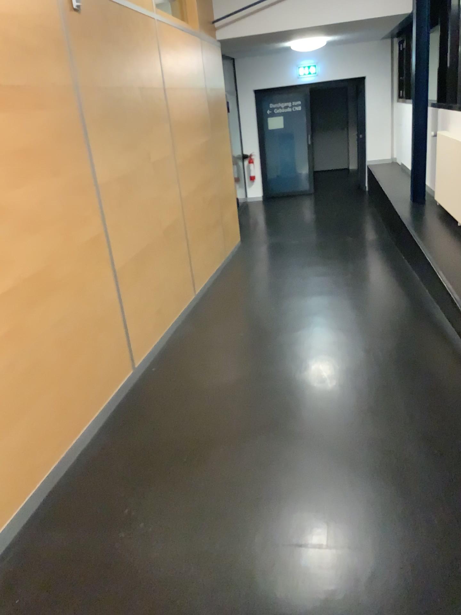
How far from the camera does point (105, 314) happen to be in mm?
2846

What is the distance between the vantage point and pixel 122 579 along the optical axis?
5.60ft

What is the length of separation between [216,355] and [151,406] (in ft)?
2.44

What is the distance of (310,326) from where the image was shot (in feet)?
12.5

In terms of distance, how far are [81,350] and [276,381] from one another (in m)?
1.13

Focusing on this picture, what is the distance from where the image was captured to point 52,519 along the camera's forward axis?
2020 mm

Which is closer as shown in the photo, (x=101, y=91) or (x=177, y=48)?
(x=101, y=91)

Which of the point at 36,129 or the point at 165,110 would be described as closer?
the point at 36,129

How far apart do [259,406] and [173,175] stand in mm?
2244

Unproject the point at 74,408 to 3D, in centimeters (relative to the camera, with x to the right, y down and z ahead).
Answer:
(-74, 51, 246)

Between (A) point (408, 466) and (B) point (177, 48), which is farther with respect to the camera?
(B) point (177, 48)

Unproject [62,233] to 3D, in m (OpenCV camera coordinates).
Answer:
(-0.77, -0.31, 2.38)

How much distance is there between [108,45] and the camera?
9.96 feet

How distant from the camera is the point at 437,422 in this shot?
2424mm

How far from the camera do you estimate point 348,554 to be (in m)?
1.71

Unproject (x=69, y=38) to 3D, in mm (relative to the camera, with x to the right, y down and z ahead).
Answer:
(-785, -1288, 2529)

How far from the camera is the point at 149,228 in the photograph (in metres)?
3.61

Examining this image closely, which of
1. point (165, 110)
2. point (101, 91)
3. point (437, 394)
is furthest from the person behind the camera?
point (165, 110)

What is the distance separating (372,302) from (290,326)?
0.81 meters

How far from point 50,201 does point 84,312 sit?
0.58m

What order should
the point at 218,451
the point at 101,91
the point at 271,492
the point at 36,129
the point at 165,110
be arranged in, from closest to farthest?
the point at 271,492 < the point at 36,129 < the point at 218,451 < the point at 101,91 < the point at 165,110

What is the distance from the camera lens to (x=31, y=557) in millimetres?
1837

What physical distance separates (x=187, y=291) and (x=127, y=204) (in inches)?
58.6
